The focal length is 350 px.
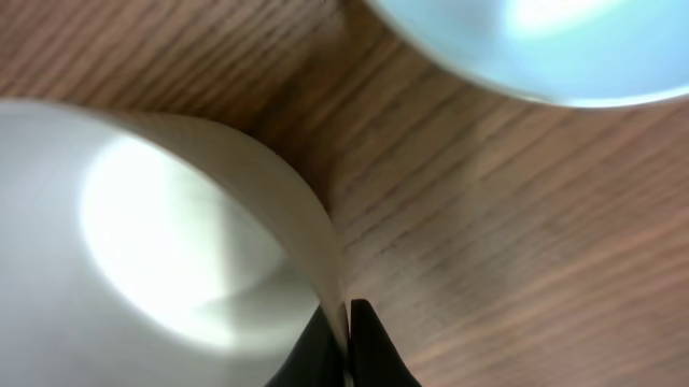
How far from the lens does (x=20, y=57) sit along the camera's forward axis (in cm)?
10.7

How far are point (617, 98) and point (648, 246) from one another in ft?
0.20

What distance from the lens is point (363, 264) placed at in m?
0.13

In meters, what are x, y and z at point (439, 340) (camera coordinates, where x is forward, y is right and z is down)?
(0.149, 0.042, 0.063)

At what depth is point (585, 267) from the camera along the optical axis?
0.13 meters

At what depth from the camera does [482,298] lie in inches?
5.50

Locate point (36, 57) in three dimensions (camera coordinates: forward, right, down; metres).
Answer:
(0.107, -0.095, -0.042)

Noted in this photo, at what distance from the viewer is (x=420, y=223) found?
0.13m

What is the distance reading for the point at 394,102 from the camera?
111 millimetres

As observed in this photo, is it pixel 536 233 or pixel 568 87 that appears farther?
pixel 536 233

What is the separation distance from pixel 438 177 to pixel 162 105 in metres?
0.10

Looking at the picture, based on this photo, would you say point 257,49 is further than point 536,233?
No

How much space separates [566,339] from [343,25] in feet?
0.51

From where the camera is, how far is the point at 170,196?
0.13 meters

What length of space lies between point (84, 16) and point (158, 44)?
0.073 feet

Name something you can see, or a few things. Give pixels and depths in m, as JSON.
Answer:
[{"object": "thin bowl wall", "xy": [141, 237], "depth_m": 0.131}, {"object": "pale blue bowl", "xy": [538, 43], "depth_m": 0.103}]

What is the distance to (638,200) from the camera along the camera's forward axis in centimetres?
12.2
